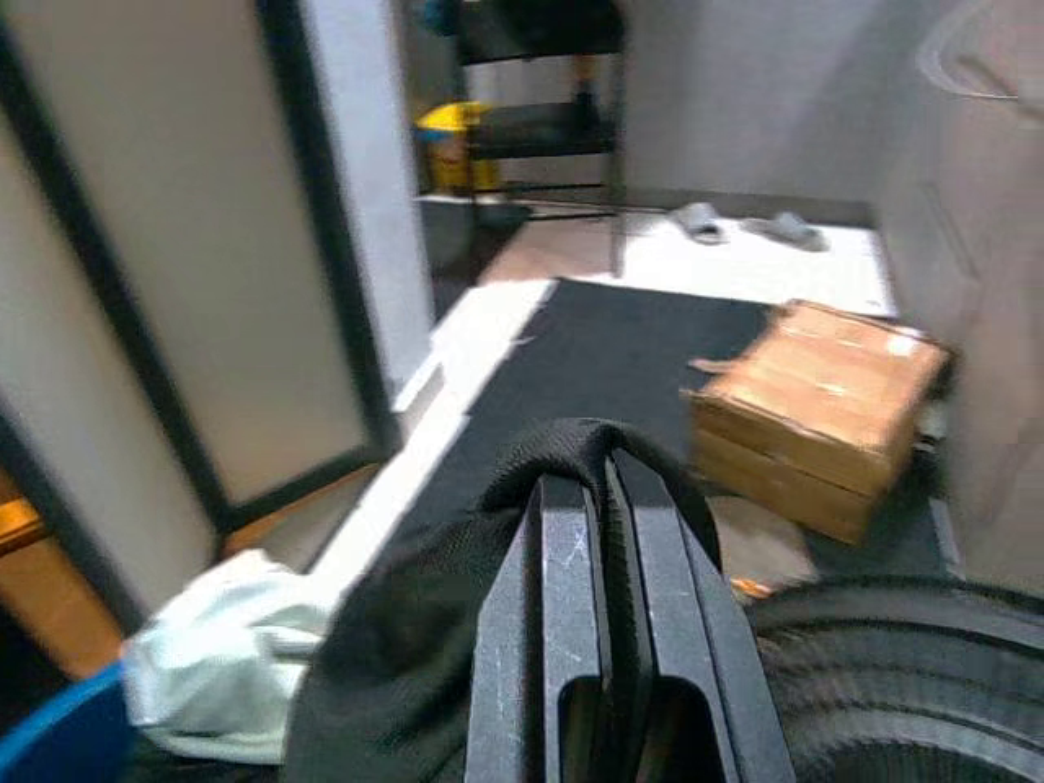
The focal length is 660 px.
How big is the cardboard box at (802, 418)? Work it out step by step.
Actual size ≈ 35.8 cm
Endpoints: (766, 504), (848, 314)
Size in the image = sqrt((848 - 766)^2 + (504 - 314)^2) = 207 px
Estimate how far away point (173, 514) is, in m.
0.93
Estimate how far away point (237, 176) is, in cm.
87.5
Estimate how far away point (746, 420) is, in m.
1.00
